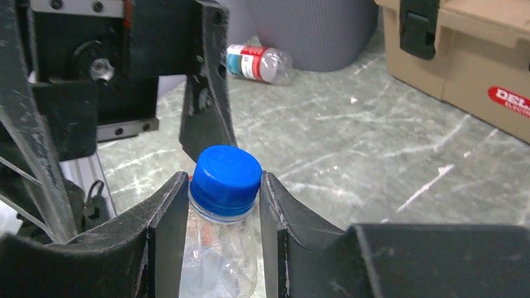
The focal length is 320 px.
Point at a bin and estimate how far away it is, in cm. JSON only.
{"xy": [310, 3], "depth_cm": 48.9}
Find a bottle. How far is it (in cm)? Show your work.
Position in the image: (255, 63)
Edge pixels: (256, 80), (261, 46)
Apparent size = √((261 - 256)² + (80 - 46)²) = 34 px
Physical size ≈ 6.4 cm
Distance = focal length × physical size / apparent size = 320 × 6.4 / 34 = 60.2 cm
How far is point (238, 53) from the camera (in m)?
0.615
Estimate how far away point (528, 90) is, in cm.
34.2
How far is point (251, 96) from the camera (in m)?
0.620
